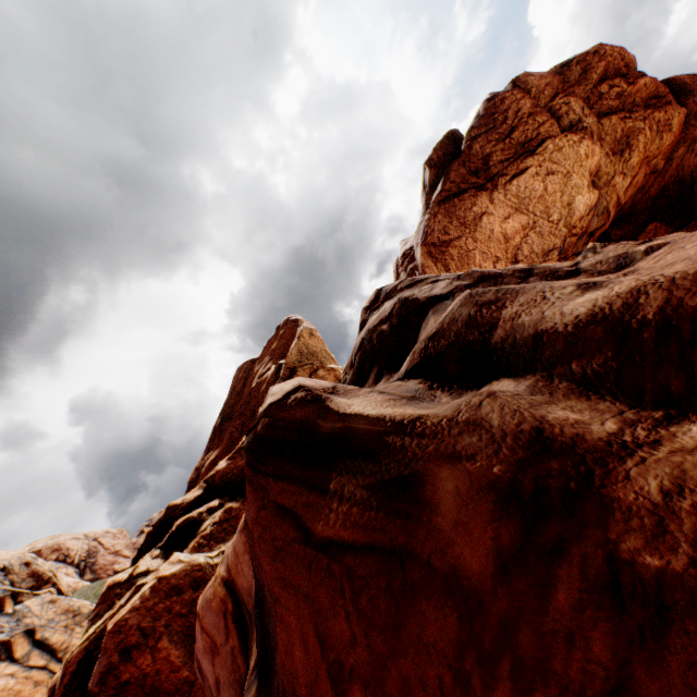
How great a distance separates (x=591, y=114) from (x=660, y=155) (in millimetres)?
5715

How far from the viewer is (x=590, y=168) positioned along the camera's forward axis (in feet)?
74.6

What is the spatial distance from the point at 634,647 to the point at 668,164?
118 ft

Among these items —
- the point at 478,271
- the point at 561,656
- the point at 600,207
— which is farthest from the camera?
the point at 600,207

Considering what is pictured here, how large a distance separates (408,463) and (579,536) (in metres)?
1.62

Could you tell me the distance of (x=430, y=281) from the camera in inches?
414

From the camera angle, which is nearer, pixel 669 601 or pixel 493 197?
pixel 669 601

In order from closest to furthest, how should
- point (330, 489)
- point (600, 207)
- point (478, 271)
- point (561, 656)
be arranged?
1. point (561, 656)
2. point (330, 489)
3. point (478, 271)
4. point (600, 207)

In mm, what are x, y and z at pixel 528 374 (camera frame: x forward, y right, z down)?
(4375, 2263, 321)

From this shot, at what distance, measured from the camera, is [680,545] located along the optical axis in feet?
7.45

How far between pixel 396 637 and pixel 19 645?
119 ft

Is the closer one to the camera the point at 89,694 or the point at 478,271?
the point at 478,271

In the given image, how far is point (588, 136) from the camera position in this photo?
955 inches

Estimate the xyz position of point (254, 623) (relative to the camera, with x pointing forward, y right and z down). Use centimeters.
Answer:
(685, -185, 541)

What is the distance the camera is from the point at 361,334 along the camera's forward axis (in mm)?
10039

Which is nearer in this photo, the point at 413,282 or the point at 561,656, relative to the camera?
the point at 561,656

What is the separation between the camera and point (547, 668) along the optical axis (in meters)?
2.54

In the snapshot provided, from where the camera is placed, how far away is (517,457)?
324 centimetres

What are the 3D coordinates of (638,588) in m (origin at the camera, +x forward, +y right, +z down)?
(2.33, 1.94, 1.61)

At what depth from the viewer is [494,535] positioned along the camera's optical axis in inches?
120

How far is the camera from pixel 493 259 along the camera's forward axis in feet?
86.7

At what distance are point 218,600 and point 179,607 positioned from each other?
14.5ft

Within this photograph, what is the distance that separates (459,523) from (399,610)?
0.99 meters
